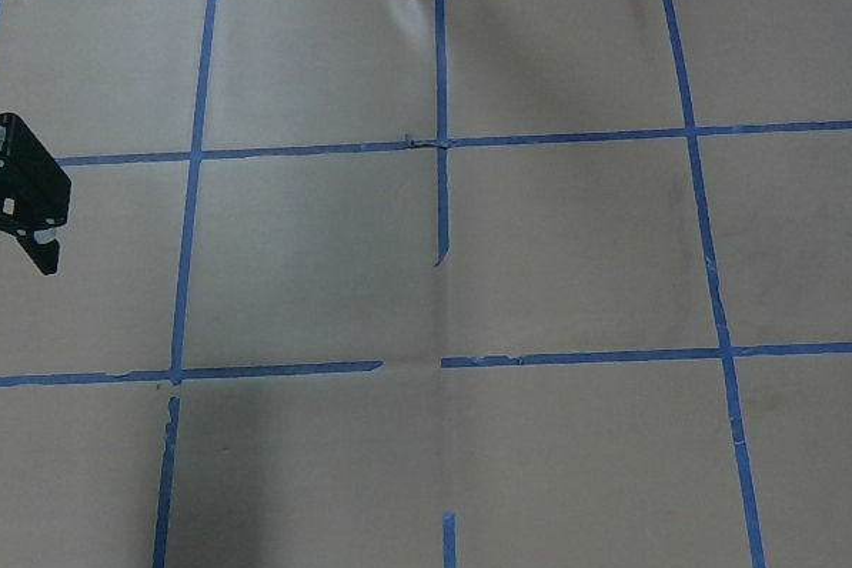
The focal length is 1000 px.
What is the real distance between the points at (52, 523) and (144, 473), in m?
0.09
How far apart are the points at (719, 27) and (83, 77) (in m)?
0.66
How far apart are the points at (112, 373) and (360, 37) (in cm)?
43.5
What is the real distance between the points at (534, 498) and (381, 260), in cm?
26.8
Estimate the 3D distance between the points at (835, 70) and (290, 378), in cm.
61.9
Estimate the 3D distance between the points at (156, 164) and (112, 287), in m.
0.14
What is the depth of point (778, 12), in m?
1.03
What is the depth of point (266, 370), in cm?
89.4
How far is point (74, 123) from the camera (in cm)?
102.2
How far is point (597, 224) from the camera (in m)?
0.94
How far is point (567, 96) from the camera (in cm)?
99.5
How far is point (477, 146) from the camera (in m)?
0.98
